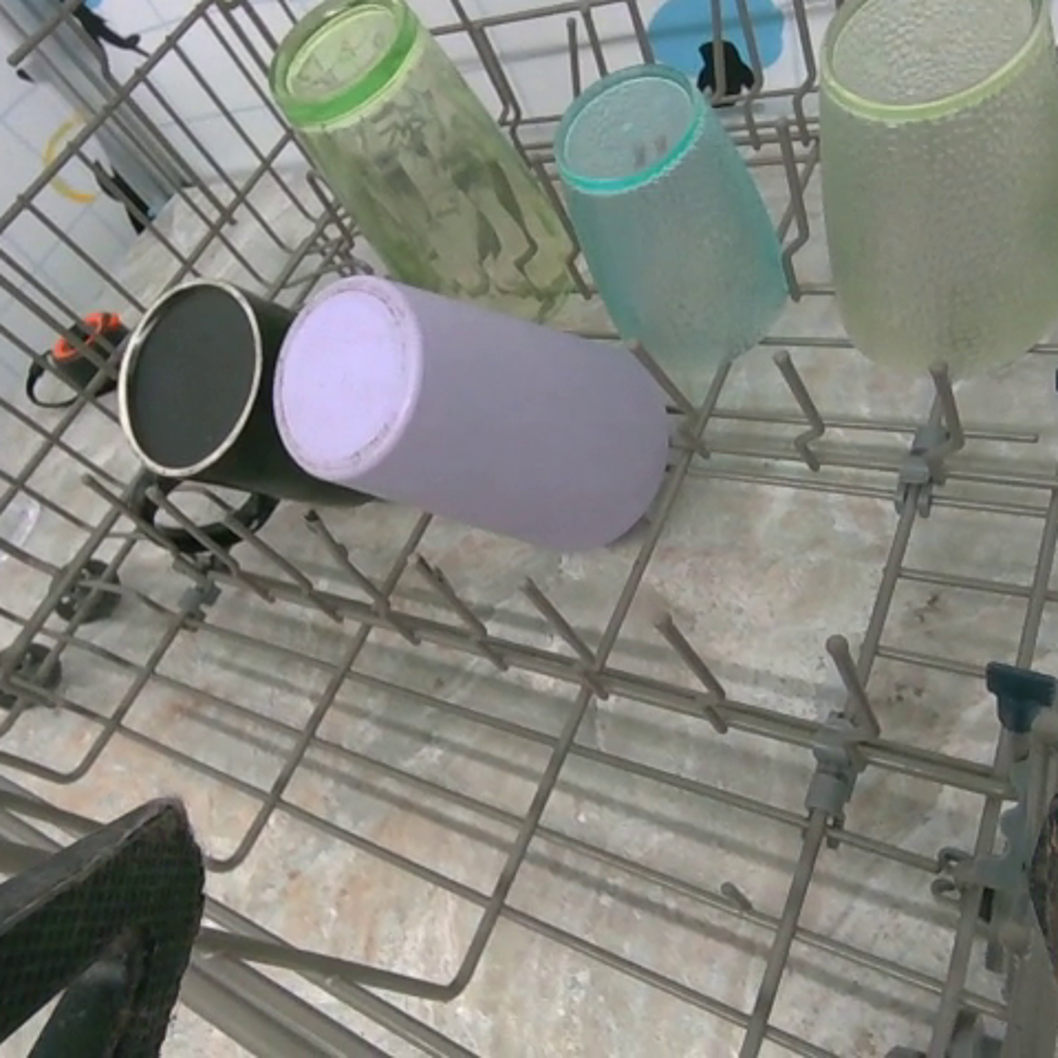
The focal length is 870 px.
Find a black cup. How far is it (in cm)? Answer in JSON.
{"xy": [199, 364], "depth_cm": 33.6}
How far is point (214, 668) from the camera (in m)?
0.424
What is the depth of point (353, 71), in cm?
30.6
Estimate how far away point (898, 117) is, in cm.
22.2
